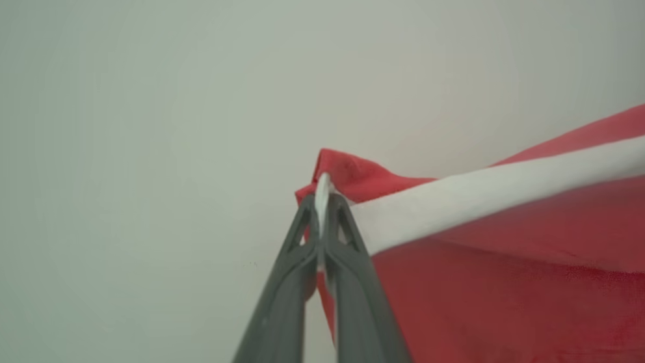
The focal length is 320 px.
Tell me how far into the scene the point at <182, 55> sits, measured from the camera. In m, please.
0.241 m.
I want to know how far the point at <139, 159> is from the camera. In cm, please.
24.5 cm.
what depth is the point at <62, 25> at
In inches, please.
8.5 in.
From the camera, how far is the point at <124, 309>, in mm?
262 mm.
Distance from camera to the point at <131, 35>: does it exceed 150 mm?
Yes.
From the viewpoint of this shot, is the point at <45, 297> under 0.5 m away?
Yes.
